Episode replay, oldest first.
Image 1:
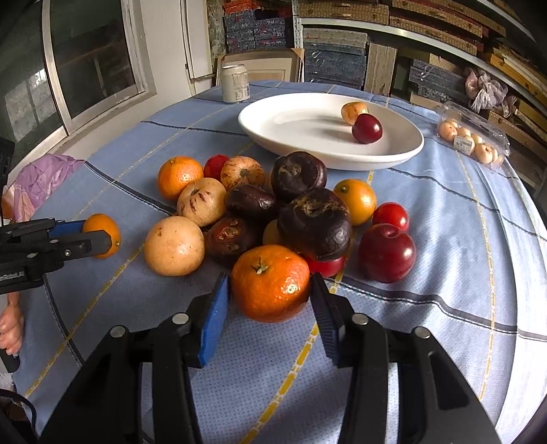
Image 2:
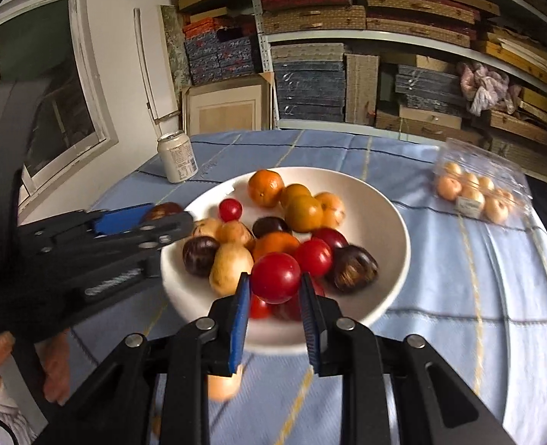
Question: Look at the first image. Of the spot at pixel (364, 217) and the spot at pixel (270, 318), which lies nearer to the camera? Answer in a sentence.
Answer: Pretty sure it's the spot at pixel (270, 318).

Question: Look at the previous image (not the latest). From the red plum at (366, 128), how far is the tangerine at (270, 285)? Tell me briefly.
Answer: Approximately 23.0 cm.

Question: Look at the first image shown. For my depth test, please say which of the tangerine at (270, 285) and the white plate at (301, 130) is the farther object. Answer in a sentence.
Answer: The white plate is the more distant one.

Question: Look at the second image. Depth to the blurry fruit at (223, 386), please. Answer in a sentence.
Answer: It's roughly 13.4 cm from the lens.

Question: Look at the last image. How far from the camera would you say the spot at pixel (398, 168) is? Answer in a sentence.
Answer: It's roughly 36.6 cm from the lens.

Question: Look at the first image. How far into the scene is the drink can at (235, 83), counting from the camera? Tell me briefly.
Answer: Maybe 40.0 cm.

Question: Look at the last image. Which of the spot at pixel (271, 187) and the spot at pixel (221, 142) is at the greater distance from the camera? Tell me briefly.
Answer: the spot at pixel (221, 142)

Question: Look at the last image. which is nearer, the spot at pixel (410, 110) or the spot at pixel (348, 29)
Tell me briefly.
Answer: The spot at pixel (348, 29), by the look of it.

